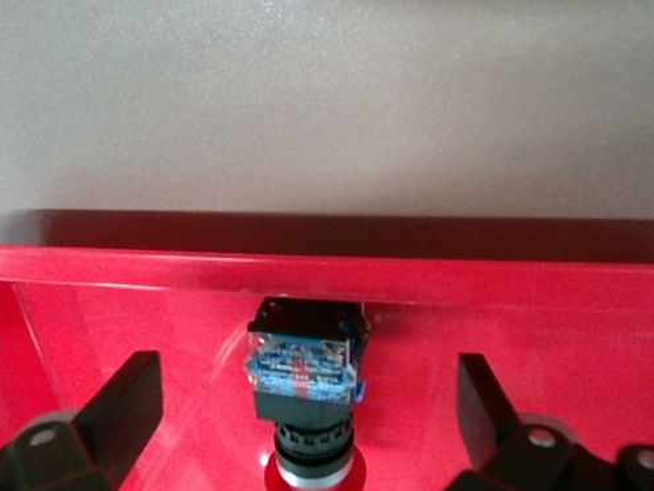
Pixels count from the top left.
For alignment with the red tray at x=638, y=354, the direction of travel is right.
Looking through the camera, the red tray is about 16.3 centimetres away.
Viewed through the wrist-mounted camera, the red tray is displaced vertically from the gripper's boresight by 1.0 centimetres up.
